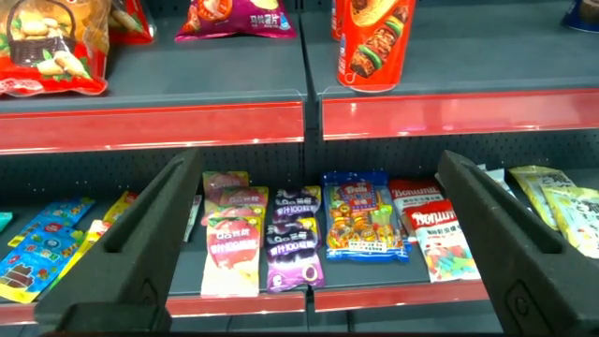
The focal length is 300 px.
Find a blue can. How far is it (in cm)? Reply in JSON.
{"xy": [581, 19], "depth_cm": 42.4}
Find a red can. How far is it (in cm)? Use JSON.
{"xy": [377, 19], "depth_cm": 25.7}
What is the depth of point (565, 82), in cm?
29.3
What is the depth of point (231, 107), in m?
0.291
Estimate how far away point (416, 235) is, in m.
0.633
